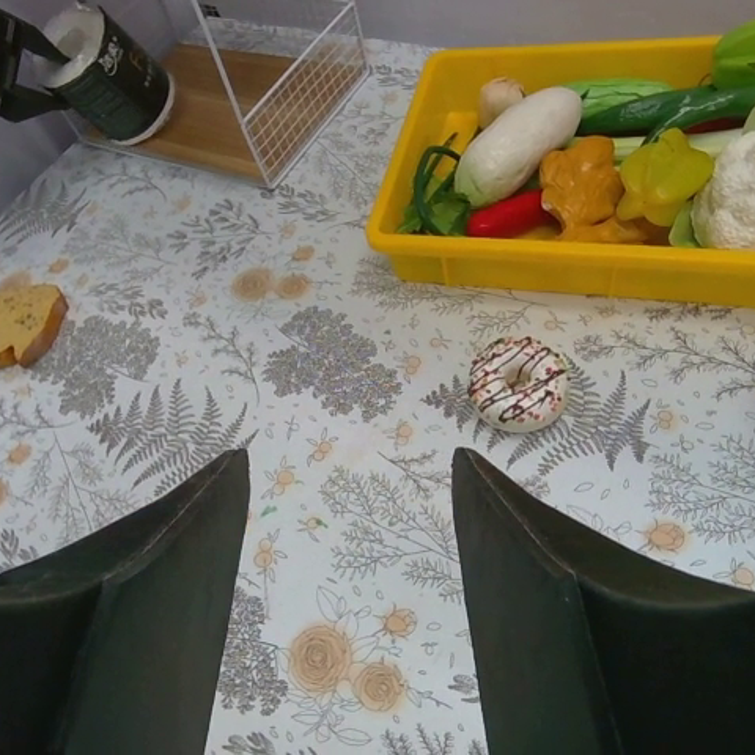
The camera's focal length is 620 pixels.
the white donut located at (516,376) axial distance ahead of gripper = 7.7 in
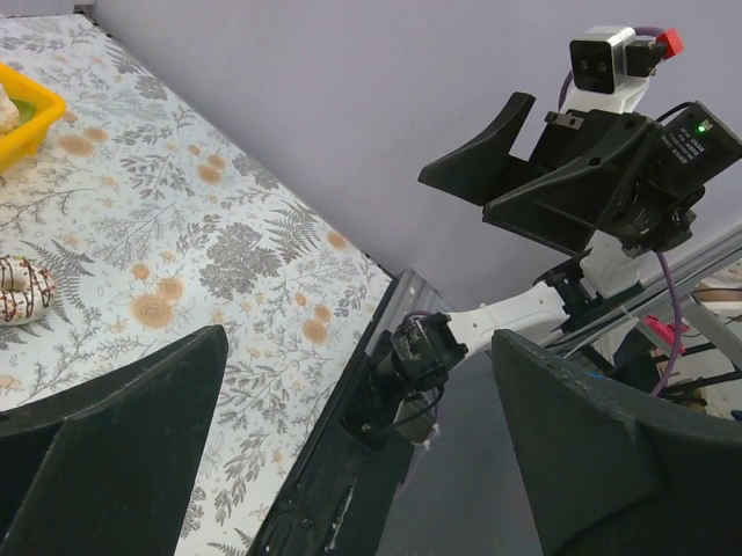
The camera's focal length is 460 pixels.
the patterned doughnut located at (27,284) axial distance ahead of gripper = 7.4 in
